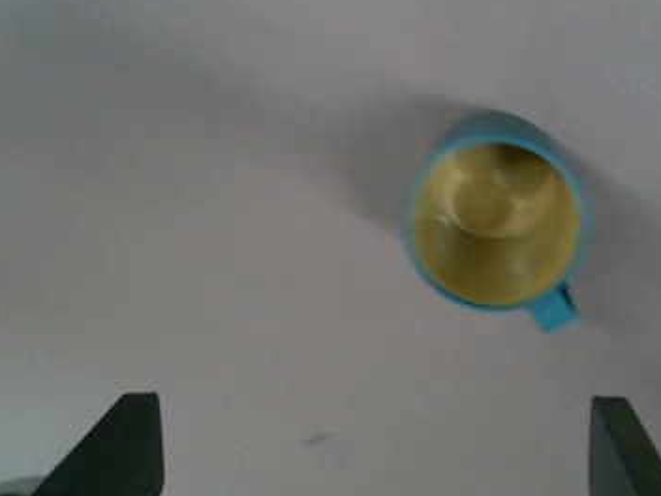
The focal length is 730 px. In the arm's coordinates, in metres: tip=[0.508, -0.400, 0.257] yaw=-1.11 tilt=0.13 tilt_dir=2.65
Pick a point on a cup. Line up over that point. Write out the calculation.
Cup: pixel (496, 209)
Going straight down, the gripper lands at: (453, 193)
Error right in the image: about 0.025 m
Error up in the image: about -0.009 m
Image right, in the arm's axes = (cos(yaw), sin(yaw)) = (cos(-1.11), sin(-1.11)) = (0.445, -0.896)
Image up, in the arm's axes = (-sin(yaw), cos(yaw)) = (0.896, 0.445)
Move = error right * image right + error up * image up = 0.025 * (0.445, -0.896) + (-0.009) * (0.896, 0.445) = (0.003, -0.026) m
Target = tip + move = (0.508, -0.400) + (0.003, -0.026) = (0.511, -0.426) m
Distance to move = sqrt(0.003^2 + (-0.026)^2) = 0.026 m
Lined up before the move (within 0.02 m)? 0.026 >= 0.02, so no
